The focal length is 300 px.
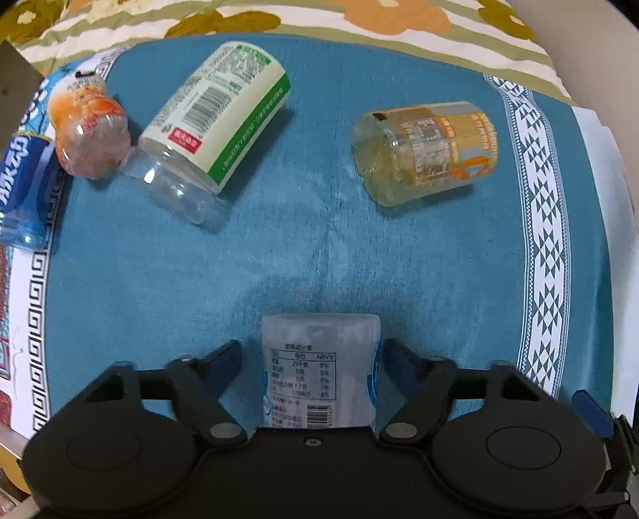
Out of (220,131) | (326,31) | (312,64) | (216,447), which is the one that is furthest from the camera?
(326,31)

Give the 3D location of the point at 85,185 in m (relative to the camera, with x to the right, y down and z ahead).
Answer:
(-0.178, -0.072, 0.175)

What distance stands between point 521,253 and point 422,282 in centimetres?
9.9

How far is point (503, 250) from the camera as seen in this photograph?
197 mm

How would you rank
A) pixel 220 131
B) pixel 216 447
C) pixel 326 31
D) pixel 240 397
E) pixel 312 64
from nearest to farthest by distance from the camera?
pixel 216 447, pixel 220 131, pixel 240 397, pixel 312 64, pixel 326 31

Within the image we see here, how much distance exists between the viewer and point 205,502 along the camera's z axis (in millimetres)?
41

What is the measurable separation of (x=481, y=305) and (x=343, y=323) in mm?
128

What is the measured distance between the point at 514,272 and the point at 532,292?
0.027 metres

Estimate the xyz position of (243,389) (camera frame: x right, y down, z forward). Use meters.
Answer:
(-0.044, 0.071, 0.175)

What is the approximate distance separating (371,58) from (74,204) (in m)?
0.272

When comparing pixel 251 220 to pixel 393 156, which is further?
pixel 251 220

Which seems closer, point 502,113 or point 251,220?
point 251,220

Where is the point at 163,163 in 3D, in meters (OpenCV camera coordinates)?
(-0.077, -0.058, 0.131)

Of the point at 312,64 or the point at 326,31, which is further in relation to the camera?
the point at 326,31

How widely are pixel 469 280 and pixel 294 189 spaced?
5.37 inches

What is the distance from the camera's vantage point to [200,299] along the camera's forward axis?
178mm

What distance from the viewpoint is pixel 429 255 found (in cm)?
19.1

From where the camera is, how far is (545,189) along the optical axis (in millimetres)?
206

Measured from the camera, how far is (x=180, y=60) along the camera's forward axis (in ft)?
0.621

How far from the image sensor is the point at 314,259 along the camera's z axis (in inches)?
7.27

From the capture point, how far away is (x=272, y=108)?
15.5 cm

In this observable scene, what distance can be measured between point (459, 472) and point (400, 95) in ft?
0.801

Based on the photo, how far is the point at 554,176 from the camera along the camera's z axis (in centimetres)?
20.9
